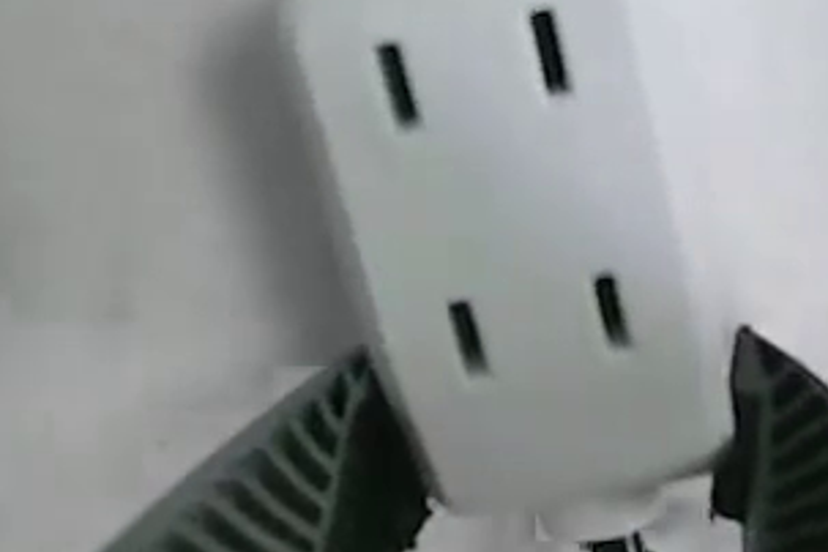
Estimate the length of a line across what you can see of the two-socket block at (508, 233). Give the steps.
Physical span ≈ 2.7 cm
Opposite edges: (355, 283), (667, 183)
Span in pixels = √((667 − 355)² + (283 − 183)²) = 328 px
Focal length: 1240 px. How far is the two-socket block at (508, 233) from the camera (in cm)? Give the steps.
Depth = focal length × physical span ÷ span in pixels = 1240 × 2.7 ÷ 328 = 10.2 cm
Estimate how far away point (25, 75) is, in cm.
10.4
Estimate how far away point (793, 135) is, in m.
0.107
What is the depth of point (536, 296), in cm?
10.2
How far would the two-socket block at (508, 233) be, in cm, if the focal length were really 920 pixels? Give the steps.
Depth = focal length × physical span ÷ span in pixels = 920 × 2.7 ÷ 328 = 7.6 cm
